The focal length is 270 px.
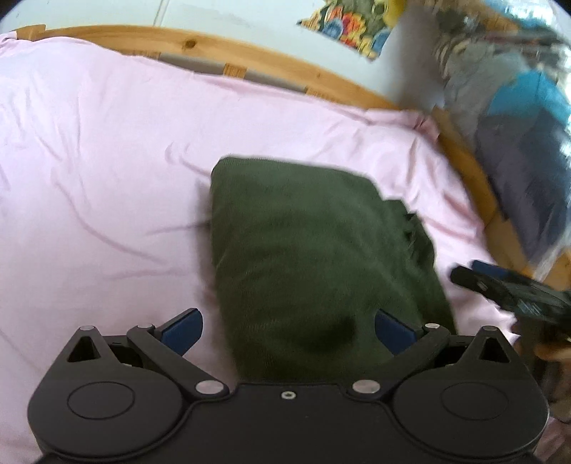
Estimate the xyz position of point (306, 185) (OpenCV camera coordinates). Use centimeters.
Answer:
(1.5, -5.8, 25.2)

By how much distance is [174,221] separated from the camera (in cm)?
27.4

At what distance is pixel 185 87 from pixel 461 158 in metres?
0.65

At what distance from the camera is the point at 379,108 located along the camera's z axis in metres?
0.60

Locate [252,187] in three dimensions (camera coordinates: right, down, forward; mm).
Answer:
(-35, -53, 240)

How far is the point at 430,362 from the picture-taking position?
72mm

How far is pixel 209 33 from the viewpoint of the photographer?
0.44 m

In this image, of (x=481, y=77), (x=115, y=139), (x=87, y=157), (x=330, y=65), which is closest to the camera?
(x=87, y=157)

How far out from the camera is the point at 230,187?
24.1cm

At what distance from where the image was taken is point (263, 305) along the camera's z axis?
0.579ft

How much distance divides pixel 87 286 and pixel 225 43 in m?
0.51

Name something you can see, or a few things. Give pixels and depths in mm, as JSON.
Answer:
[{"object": "folded dark-green corduroy garment", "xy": [314, 257], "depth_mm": 197}]

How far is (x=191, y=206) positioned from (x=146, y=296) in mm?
128

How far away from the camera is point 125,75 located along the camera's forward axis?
0.33m

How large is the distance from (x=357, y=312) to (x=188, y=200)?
23.0cm

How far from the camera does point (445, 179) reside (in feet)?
1.52

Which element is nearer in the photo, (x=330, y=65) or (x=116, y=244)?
(x=116, y=244)

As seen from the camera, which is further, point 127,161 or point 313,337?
point 127,161
